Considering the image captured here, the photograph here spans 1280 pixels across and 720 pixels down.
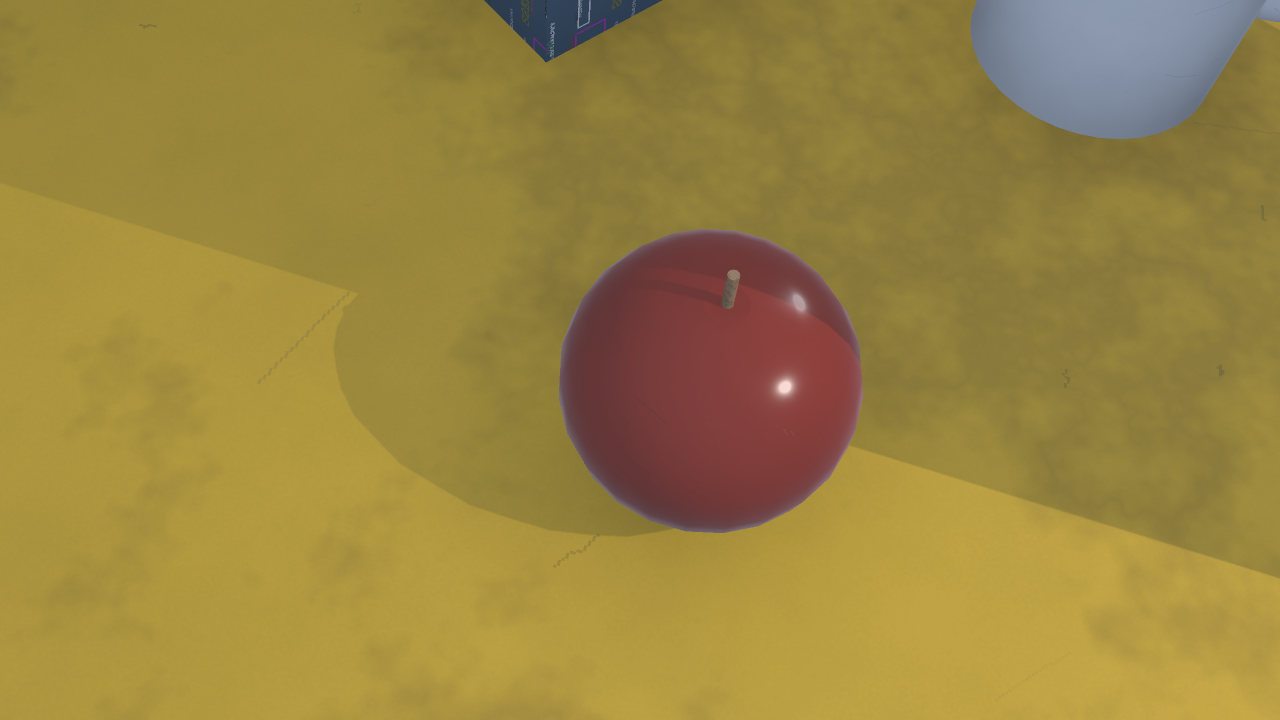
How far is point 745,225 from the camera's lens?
0.355 metres

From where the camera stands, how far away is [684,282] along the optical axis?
0.271 metres

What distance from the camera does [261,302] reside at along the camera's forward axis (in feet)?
1.090

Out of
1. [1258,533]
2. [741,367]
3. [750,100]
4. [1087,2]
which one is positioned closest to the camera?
[741,367]

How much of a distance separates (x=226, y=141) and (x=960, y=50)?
0.690 ft

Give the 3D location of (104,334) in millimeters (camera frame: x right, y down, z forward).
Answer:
(-130, -6, 324)

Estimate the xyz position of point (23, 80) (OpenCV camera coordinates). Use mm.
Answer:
(-167, -76, 363)

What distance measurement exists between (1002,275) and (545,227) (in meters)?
0.121

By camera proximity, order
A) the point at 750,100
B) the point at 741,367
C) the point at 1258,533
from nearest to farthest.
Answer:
the point at 741,367 < the point at 1258,533 < the point at 750,100

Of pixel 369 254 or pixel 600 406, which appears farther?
pixel 369 254

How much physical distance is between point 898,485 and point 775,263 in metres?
0.072

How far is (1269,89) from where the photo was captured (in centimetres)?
39.4

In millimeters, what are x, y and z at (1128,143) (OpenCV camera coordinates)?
(138, -61, 379)

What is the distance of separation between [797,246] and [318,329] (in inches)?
4.91

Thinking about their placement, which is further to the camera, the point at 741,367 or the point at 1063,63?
the point at 1063,63

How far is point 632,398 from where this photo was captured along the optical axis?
0.873ft

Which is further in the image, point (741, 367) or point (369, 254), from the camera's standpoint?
point (369, 254)

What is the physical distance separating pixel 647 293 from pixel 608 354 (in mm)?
15

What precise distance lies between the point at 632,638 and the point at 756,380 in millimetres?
70

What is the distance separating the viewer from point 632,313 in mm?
270

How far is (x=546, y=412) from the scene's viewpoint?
1.055ft

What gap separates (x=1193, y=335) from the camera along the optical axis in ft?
1.137

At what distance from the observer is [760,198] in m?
0.360
